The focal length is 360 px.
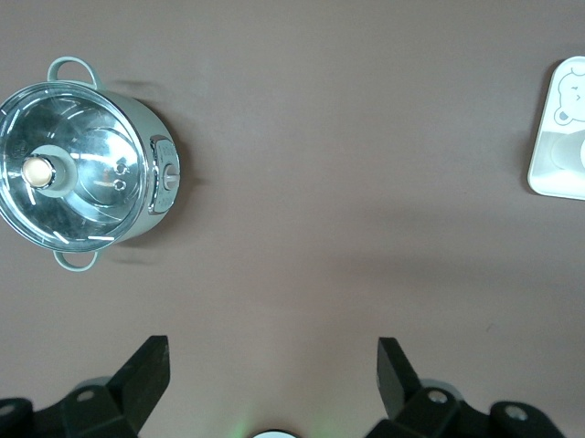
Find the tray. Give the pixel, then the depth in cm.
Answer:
[559, 136], 58.2 cm

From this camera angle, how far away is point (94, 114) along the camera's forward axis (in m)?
0.53

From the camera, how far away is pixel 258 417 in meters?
0.71

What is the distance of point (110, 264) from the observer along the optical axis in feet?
2.18

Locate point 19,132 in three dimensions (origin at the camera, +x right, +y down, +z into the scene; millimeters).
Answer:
(-395, -129, 503)

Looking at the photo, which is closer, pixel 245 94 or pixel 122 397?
pixel 122 397

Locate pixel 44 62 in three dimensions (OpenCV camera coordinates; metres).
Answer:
(-0.432, -0.276, 0.604)

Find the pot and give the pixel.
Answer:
[82,164]

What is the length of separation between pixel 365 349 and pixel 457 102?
470mm

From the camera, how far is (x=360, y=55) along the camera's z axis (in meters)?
0.58

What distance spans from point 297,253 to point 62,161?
384 mm

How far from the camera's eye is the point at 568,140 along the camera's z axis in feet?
1.91

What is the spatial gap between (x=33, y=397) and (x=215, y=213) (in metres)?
0.55

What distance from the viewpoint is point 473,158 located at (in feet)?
1.97

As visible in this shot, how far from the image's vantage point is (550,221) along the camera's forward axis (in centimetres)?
61.2

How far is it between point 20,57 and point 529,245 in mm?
944

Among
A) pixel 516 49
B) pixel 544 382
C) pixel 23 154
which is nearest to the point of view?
pixel 23 154

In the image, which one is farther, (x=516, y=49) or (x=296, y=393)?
(x=296, y=393)

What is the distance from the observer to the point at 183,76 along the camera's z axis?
597 millimetres
